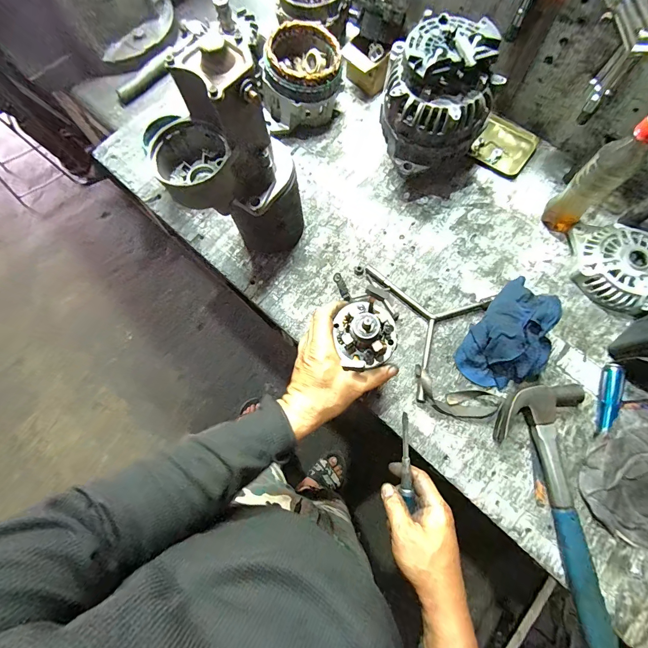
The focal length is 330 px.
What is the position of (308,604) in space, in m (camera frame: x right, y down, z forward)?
(-0.012, 0.215, 0.251)

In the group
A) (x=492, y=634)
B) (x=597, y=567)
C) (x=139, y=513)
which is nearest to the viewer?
(x=139, y=513)

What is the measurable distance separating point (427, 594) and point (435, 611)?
1.4 centimetres

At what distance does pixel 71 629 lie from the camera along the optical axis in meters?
0.17

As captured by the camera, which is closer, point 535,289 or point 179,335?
point 535,289

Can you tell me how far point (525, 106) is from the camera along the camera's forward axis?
583mm

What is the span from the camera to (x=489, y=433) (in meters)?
0.47

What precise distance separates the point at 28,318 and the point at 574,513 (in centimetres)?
193.8

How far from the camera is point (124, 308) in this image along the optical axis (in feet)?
4.71

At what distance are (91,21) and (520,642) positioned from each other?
1.97 meters

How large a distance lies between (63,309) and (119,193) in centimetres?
60.5

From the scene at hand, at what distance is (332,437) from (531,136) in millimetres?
1090

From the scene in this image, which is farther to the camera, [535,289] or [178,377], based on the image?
[178,377]

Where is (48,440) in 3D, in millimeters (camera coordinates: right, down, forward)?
(-1114, 471, 1322)

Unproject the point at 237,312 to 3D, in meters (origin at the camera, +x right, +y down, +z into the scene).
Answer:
(-0.372, -0.048, 1.406)

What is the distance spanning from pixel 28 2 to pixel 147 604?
961 millimetres

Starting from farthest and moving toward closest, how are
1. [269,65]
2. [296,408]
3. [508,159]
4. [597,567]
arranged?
1. [508,159]
2. [269,65]
3. [597,567]
4. [296,408]

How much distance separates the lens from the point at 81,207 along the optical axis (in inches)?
62.23

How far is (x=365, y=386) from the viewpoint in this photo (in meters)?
0.38

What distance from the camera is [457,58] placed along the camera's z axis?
41.8cm

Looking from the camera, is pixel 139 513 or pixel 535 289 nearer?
pixel 139 513

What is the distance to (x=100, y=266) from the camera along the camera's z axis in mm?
1502

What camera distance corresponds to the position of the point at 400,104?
0.47 m
